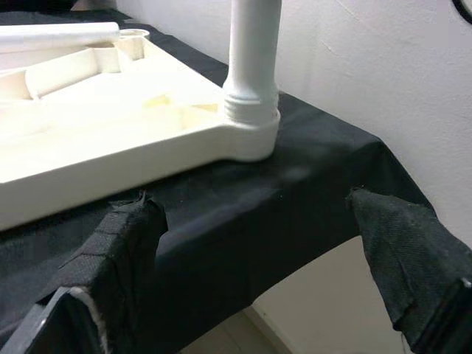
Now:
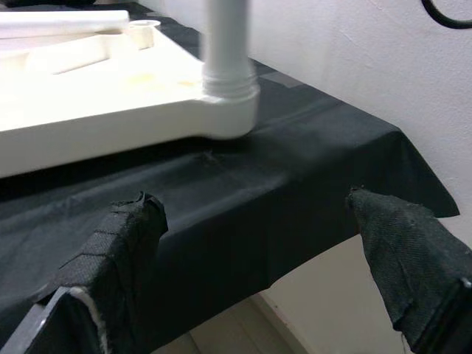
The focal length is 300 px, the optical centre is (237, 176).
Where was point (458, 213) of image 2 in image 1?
hidden
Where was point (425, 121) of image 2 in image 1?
[405, 130]
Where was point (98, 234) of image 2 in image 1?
on the gripper
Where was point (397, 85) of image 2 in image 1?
[377, 94]
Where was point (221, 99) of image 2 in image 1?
moved
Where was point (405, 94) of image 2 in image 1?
[385, 103]
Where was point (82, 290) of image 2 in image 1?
on the gripper
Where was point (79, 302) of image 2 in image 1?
on the gripper
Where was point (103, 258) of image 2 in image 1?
on the gripper
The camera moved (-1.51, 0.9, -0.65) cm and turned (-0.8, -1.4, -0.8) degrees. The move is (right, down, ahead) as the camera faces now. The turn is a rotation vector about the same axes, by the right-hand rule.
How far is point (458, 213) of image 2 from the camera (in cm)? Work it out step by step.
In image 1: hidden, so can't triangulate
Estimated depth ≈ 32.7 cm
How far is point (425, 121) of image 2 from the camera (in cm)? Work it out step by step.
In image 1: (405, 130)
Lens distortion: small
Without the rotation = (405, 130) rotated by (0.8, 1.4, 0.8) degrees = (416, 127)
Disparity in x = 416 - 425 = -9 px, too small to triangulate
Estimated depth ≈ 32.9 cm
